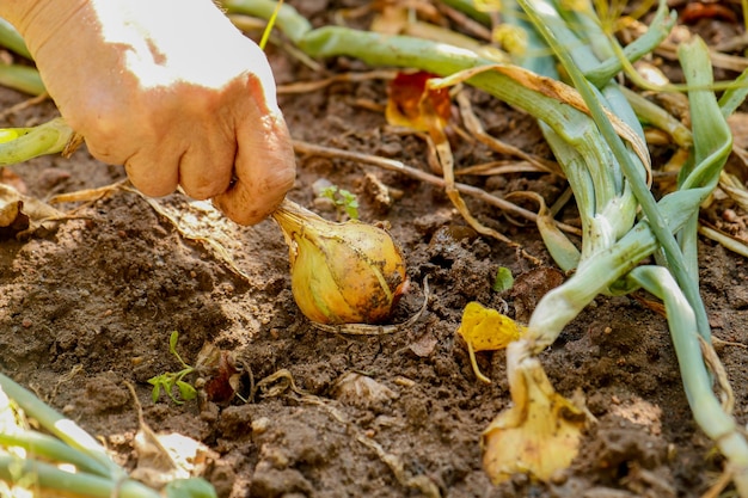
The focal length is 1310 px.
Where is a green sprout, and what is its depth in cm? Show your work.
Pixel: (173, 377)
Edge pixels: (173, 400), (176, 331)
Span in pixels = sqrt((176 - 173)^2 + (400 - 331)^2) = 69 px
Physical span: about 3.4 cm
Distance from the camera = focal length * physical span / span in pixels = 1310 * 3.4 / 69 = 64.6 cm
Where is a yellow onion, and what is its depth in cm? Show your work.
Pixel: (341, 268)
Edge pixels: (273, 214), (392, 307)
Span in pixels = sqrt((392 - 273)^2 + (307 - 214)^2) = 151 px
Physical span: about 7.6 cm
Distance from the camera = focal length * physical span / span in pixels = 1310 * 7.6 / 151 = 65.9 cm
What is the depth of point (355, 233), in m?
0.661
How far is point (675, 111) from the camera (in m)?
0.777
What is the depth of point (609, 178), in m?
0.669
